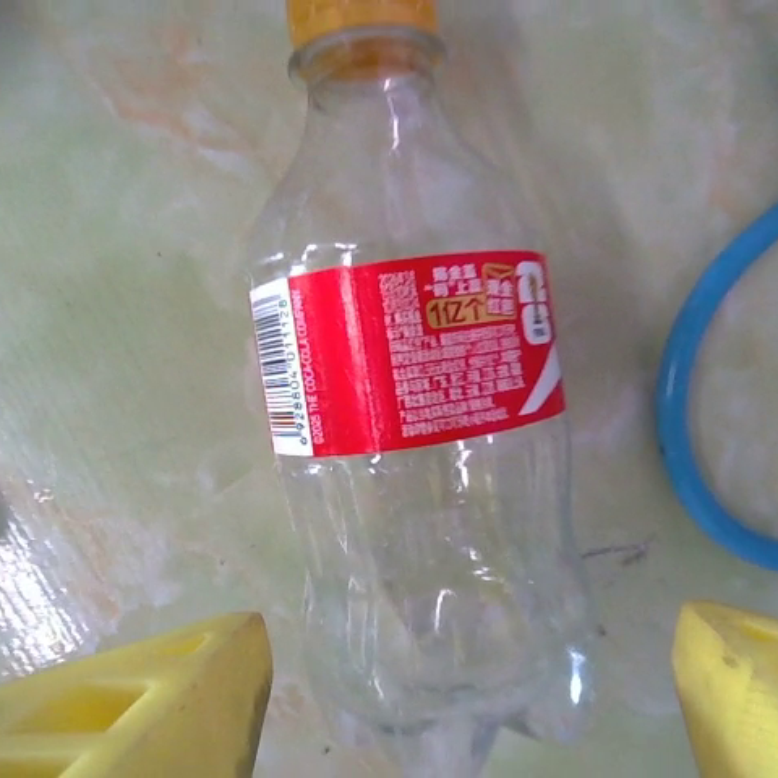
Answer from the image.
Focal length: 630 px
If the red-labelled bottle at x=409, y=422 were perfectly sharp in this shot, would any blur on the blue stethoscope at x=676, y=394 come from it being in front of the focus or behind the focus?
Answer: Behind the focus.
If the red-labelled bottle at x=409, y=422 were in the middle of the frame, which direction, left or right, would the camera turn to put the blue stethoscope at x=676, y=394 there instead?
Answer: Right.
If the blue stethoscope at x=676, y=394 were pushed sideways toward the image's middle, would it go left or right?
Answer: Left.
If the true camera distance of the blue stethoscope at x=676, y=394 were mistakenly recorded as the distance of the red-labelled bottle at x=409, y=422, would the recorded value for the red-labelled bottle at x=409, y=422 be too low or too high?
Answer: Too high.
